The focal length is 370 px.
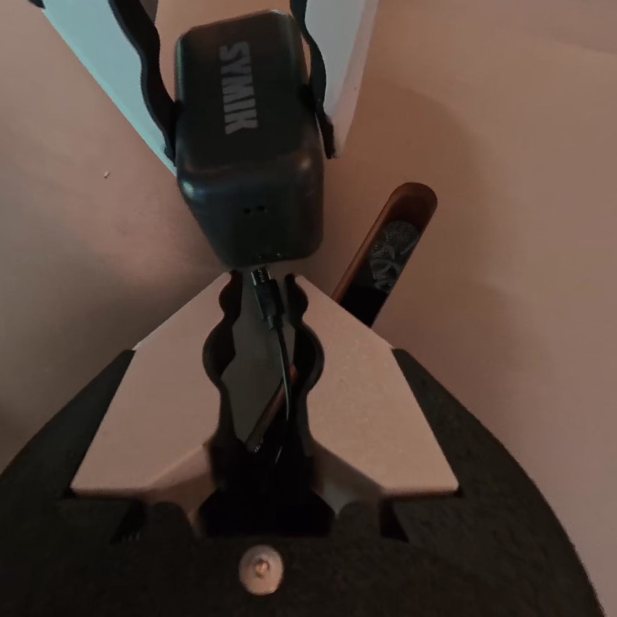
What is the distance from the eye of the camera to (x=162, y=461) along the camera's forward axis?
64mm

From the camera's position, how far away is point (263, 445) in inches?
5.62

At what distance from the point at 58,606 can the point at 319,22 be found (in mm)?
132

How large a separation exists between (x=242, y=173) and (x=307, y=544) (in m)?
0.10

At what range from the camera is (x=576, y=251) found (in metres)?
0.16

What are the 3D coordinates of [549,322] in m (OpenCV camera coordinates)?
(0.091, 0.006, 0.154)

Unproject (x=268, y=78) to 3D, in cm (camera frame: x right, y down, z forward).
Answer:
(-1.4, -7.5, 12.1)

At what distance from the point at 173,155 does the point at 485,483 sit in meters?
0.13

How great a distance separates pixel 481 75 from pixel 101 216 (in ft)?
0.67

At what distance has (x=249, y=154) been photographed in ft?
0.37

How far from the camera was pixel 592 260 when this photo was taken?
0.533ft

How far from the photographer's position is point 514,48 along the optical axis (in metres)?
0.20

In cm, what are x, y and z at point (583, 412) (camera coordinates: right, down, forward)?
(9.7, 3.8, 14.3)

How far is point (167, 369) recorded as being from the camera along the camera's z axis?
8.5 centimetres

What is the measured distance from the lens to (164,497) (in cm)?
6.1

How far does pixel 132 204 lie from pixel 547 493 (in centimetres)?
21.2

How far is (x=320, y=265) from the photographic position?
0.17m

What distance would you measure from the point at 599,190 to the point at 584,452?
0.11 meters
